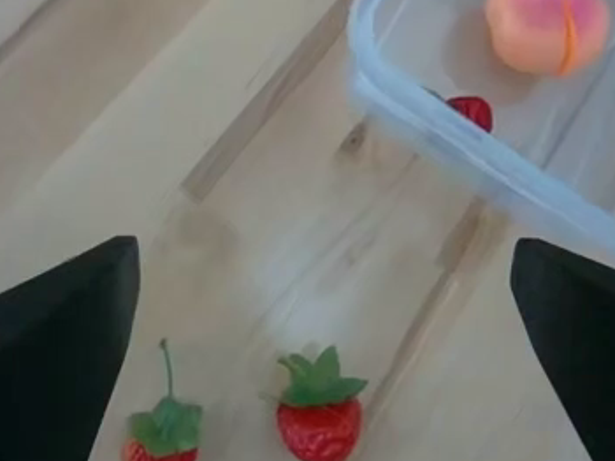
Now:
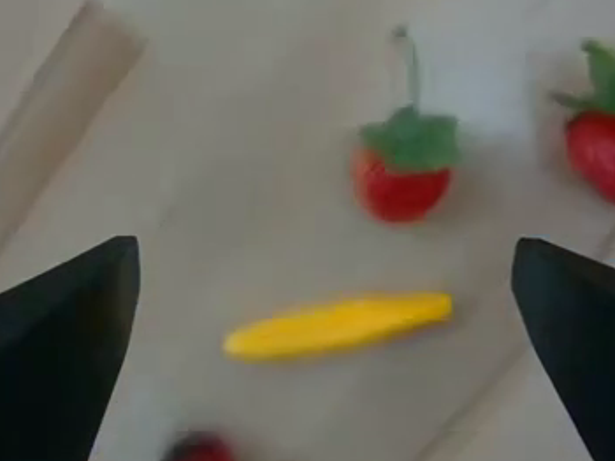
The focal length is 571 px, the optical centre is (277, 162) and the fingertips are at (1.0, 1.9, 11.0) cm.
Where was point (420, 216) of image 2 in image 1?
out of view
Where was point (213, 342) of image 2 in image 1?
out of view
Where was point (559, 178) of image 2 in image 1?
[277, 447]
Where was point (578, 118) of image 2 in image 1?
[282, 406]
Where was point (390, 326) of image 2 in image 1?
out of view
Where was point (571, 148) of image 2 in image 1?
[280, 427]
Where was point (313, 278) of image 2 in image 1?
out of view
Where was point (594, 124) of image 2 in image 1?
[290, 411]
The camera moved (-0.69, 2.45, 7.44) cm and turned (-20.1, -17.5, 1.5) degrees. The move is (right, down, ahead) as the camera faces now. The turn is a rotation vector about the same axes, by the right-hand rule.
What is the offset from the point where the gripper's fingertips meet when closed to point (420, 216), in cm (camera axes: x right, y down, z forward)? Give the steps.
Same point in image 1: out of view, so can't triangulate
Estimated depth ≈ 16.7 cm
Right of the camera = (x - centre x) × depth / focal length = (420 - 277) × 16.7 / 571 = 4.2 cm
Down from the camera = (y - centre y) × depth / focal length = (216 - 162) × 16.7 / 571 = 1.6 cm
From the fingertips = (right, down, depth) - fingertips = (4.2, 1.6, 16.7) - (1.0, 1.9, 11.0) = (3.2, -0.3, 5.7) cm
Would closing now pinch that exact spot? no
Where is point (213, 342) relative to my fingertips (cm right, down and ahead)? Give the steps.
Same point in image 1: out of view, so can't triangulate
Estimated depth ≈ 17.5 cm
Right of the camera = (x - centre x) × depth / focal length = (213 - 277) × 17.5 / 571 = -2.0 cm
Down from the camera = (y - centre y) × depth / focal length = (342 - 162) × 17.5 / 571 = 5.5 cm
From the fingertips = (right, down, depth) - fingertips = (-2.0, 5.5, 17.5) - (1.0, 1.9, 11.0) = (-3.0, 3.6, 6.5) cm
Would closing now pinch that exact spot? no
